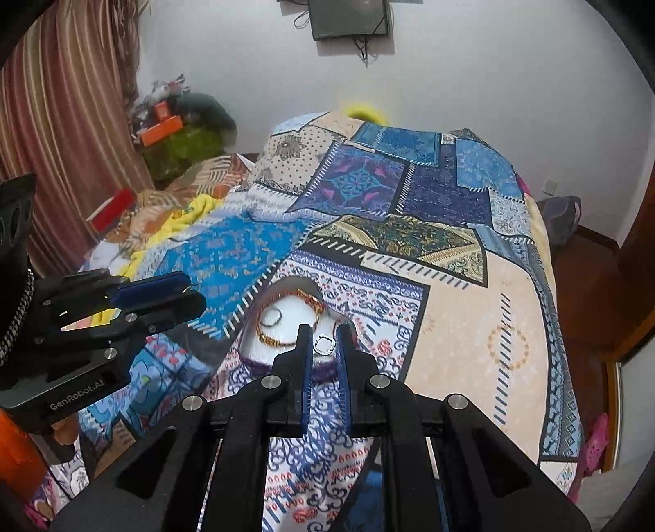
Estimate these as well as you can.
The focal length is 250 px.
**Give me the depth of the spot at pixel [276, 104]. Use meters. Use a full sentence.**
The spot at pixel [276, 104] appears at a camera distance of 1.331 meters.

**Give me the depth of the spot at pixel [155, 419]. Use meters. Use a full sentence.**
The spot at pixel [155, 419] appears at a camera distance of 0.182 meters.

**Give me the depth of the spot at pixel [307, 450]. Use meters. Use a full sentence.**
The spot at pixel [307, 450] appears at a camera distance of 0.160 meters.

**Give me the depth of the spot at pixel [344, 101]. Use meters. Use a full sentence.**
The spot at pixel [344, 101] appears at a camera distance of 1.198 meters.

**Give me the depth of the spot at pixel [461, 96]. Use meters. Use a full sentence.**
The spot at pixel [461, 96] appears at a camera distance of 0.919 meters.

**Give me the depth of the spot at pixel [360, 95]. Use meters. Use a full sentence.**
The spot at pixel [360, 95] appears at a camera distance of 1.140 meters.

